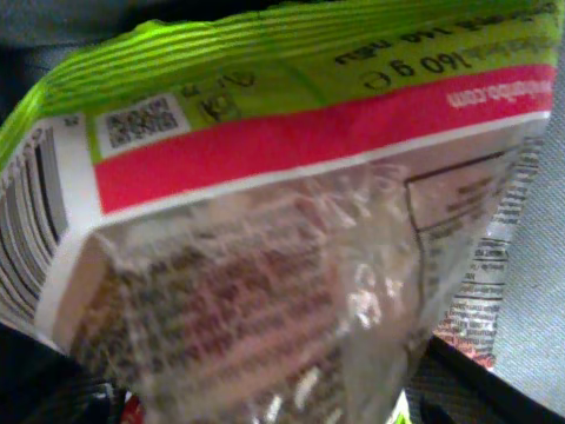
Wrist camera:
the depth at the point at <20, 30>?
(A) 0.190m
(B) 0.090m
(B)
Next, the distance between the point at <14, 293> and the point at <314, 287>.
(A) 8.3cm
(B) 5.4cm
(B)
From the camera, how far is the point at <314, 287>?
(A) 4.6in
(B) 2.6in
(B)
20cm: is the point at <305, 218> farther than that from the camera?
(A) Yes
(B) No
(B)
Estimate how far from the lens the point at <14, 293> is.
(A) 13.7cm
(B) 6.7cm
(B)
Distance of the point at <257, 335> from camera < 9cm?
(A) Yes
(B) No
(A)
